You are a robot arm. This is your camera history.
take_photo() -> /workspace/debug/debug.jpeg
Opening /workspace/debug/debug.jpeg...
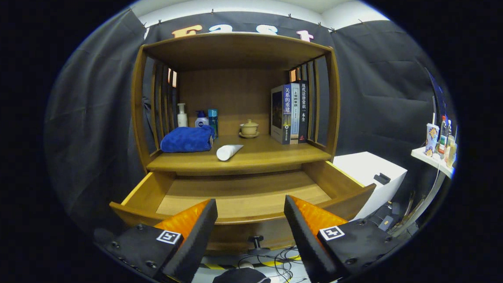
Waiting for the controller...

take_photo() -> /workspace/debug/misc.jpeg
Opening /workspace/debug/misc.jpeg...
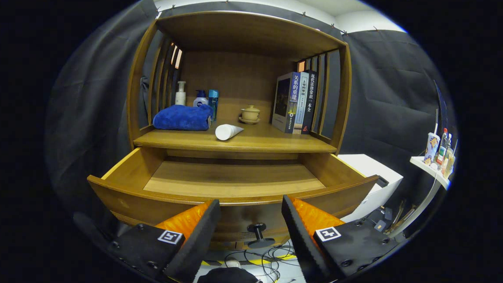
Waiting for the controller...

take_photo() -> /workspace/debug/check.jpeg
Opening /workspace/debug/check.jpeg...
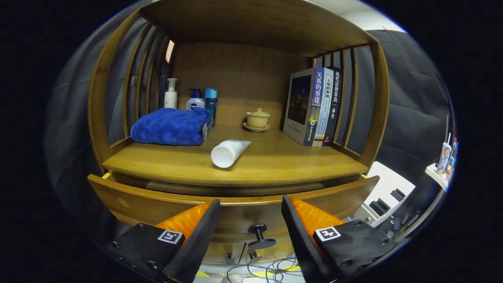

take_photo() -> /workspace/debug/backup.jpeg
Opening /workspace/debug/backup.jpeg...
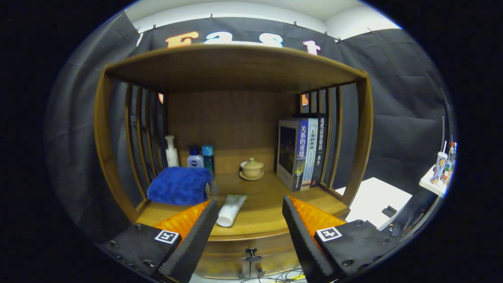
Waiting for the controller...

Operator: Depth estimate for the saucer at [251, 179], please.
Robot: Close to 48.8 centimeters.
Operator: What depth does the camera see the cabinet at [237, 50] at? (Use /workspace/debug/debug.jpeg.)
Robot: 39.1 centimeters or so.
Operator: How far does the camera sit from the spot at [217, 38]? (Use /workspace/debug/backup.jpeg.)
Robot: Around 65.7 centimeters.
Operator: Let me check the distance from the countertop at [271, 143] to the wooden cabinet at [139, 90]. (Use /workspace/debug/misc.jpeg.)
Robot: Roughly 38.0 centimeters in a straight line.
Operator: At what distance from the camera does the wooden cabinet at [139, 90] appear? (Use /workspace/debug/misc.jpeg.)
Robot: It's 24.9 centimeters away.
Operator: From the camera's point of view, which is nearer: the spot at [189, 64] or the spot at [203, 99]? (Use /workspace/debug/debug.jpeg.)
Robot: I'd say the spot at [189, 64].
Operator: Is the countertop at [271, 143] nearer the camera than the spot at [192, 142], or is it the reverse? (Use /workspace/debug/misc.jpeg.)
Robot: The spot at [192, 142] is the nearer one.
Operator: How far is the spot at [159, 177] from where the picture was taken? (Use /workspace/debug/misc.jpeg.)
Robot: Close to 33.2 centimeters.
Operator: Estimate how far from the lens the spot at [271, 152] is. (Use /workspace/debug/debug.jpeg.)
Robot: I'd estimate 44.1 centimeters.
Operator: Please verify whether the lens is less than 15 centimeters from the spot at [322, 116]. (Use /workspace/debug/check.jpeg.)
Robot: nope
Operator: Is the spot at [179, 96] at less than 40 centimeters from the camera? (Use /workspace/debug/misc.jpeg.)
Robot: nope
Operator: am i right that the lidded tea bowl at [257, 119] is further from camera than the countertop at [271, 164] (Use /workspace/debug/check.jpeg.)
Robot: yep
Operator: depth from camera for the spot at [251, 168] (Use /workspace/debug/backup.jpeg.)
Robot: I'd estimate 47.6 centimeters.
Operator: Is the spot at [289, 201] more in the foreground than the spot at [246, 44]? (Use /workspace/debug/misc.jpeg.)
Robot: yep
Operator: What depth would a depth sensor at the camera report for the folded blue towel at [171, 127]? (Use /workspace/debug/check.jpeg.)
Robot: It's roughly 26.3 centimeters from the lens.
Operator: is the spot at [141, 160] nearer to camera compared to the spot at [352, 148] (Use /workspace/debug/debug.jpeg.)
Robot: yep
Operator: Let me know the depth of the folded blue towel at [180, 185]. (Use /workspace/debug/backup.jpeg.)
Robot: About 34.6 centimeters from the camera.
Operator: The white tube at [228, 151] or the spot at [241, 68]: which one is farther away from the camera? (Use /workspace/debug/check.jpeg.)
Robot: The spot at [241, 68] is the more distant one.
